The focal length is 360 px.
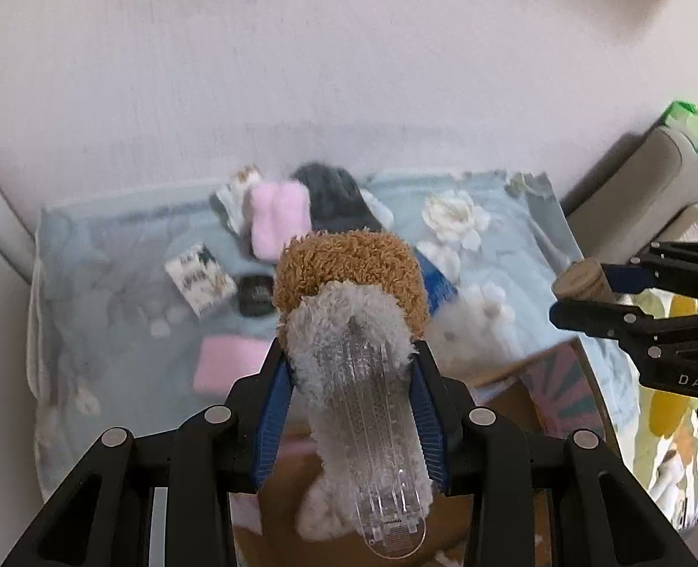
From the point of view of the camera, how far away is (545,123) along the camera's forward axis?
426 mm

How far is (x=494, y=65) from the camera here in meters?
0.321

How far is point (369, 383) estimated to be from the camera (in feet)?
0.364

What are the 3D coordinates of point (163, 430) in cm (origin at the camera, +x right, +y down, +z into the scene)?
(-16.3, 13.1, 26.4)

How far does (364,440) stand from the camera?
0.367ft

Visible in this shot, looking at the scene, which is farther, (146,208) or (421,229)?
(421,229)

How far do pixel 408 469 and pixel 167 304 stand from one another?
11.43 inches

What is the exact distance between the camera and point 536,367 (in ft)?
1.139

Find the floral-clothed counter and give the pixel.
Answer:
(519, 230)

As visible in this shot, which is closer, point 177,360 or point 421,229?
point 177,360

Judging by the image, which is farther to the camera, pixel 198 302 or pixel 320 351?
pixel 198 302

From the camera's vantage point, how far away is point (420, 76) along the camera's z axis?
12.45 inches

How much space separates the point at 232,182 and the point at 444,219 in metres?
0.276

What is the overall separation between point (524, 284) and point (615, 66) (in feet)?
1.218

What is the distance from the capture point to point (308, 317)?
0.366ft

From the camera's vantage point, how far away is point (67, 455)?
0.220 meters

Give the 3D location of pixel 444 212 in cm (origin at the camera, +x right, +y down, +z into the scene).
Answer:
(12.9, -9.6, 46.5)

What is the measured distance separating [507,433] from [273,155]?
13.46 inches
